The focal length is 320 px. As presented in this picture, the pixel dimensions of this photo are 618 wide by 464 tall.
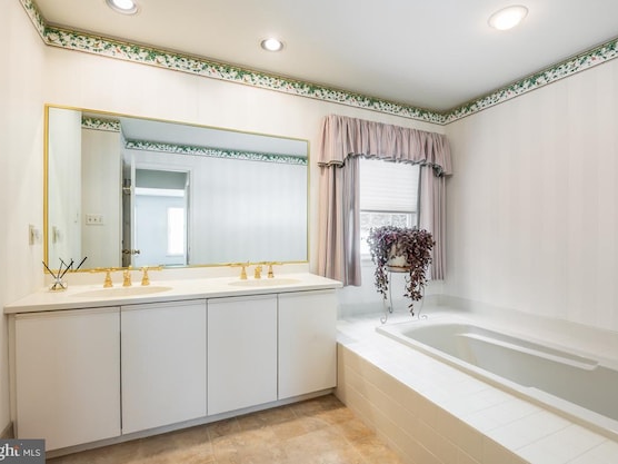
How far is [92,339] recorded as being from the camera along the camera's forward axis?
5.48ft

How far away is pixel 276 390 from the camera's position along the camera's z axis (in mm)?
2037

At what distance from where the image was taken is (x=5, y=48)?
152 cm

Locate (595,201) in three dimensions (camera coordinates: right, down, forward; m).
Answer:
(1.92, -0.20, 2.05)

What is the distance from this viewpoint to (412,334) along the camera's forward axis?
2446mm

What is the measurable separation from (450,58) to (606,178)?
1.32 meters

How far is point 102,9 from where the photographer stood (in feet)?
6.16

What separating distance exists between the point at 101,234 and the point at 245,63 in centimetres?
156

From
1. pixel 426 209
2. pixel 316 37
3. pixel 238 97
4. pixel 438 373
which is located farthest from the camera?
pixel 426 209

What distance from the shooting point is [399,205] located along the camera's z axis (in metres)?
3.09

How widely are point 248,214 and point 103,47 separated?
1.40 meters

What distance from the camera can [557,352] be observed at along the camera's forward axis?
1.96 m

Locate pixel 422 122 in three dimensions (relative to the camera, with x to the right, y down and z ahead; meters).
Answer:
(1.15, -1.09, 3.17)

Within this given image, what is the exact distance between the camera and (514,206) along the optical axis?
2.58m

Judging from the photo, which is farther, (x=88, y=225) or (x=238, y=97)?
(x=238, y=97)

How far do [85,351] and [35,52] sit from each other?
5.42 ft

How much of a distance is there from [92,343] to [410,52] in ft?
8.55

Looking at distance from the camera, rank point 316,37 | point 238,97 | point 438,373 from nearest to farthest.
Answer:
point 438,373, point 316,37, point 238,97

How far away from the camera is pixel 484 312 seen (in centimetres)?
282

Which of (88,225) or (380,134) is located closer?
(88,225)

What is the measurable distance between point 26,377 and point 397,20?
2.70m

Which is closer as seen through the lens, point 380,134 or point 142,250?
point 142,250

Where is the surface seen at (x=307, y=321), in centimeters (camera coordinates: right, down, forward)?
(-1, 59, 213)
